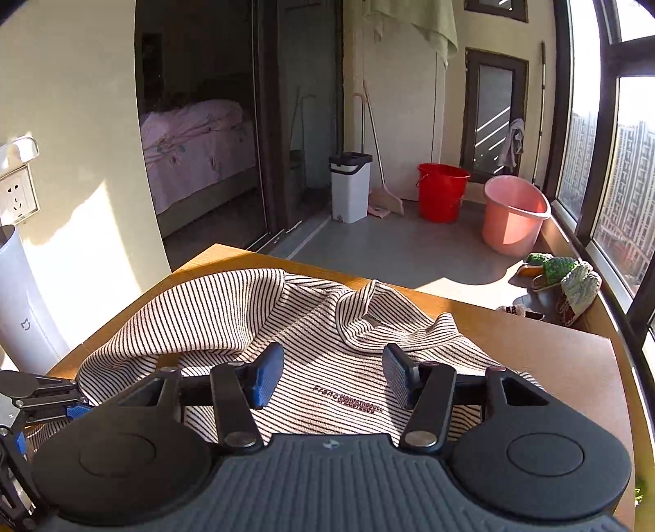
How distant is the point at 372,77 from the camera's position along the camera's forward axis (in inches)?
68.17

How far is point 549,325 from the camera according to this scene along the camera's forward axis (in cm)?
29.1

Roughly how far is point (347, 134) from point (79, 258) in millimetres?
1923

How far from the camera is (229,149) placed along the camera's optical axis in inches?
71.12

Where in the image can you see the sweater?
(246, 311)

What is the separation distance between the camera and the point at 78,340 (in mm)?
523

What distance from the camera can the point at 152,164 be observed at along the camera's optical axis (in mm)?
1286

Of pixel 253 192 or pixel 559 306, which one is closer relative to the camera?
pixel 559 306

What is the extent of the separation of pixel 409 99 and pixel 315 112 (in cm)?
65.2

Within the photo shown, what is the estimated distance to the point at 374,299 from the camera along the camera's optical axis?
0.931 feet

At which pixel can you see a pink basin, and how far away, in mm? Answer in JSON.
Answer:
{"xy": [514, 213], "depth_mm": 1362}

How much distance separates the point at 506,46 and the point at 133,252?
229.3cm

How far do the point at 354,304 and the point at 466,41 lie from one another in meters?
2.14

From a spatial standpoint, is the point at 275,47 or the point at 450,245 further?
the point at 450,245

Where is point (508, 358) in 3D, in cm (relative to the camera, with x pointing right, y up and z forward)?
(17.2, -7.9, 25.9)

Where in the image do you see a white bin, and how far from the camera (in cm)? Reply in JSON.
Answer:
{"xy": [350, 186], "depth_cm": 169.3}

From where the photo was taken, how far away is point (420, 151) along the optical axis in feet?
6.34

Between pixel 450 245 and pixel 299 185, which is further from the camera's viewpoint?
pixel 299 185

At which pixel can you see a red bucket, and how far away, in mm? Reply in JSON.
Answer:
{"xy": [442, 192], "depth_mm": 1738}

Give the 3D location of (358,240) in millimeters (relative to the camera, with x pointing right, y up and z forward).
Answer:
(133, 208, 1652)

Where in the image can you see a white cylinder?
[21,303]

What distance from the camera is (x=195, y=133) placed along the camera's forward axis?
1481 millimetres
